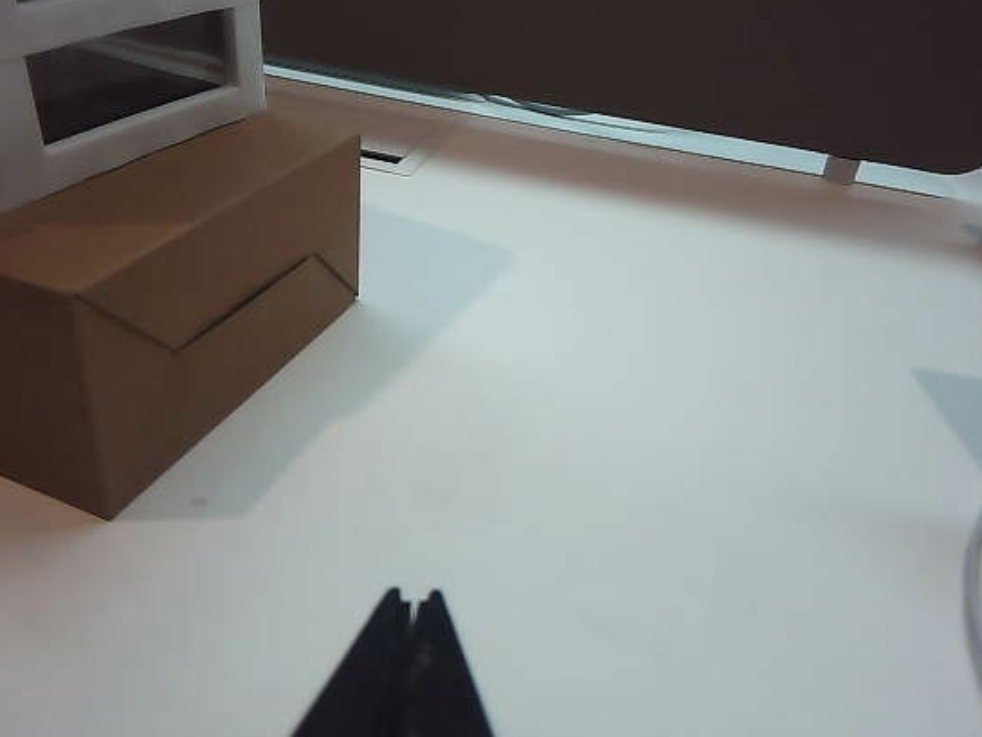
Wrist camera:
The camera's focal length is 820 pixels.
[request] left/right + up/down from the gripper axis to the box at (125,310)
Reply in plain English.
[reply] The gripper should go 4 inches to the left and 2 inches down.
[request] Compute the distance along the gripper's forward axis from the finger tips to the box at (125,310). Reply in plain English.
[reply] That'd be 6 inches.
